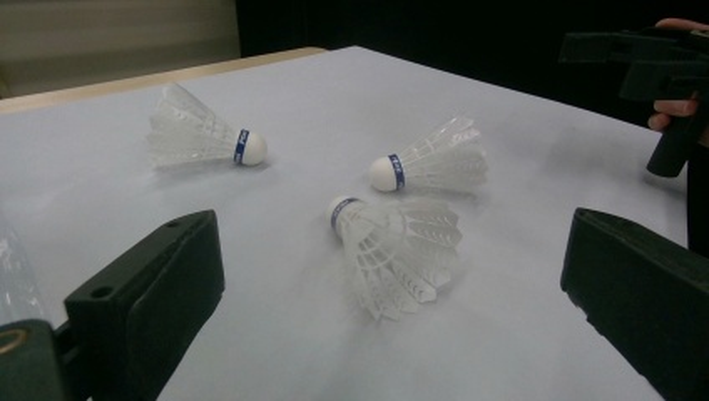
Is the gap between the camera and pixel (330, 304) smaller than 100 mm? No
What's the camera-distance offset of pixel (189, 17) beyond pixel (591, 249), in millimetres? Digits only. 1099
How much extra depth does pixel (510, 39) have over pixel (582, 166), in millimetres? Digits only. 370
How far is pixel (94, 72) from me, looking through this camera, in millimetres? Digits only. 1050
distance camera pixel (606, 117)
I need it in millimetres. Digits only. 456
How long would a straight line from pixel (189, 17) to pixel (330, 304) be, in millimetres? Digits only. 1297
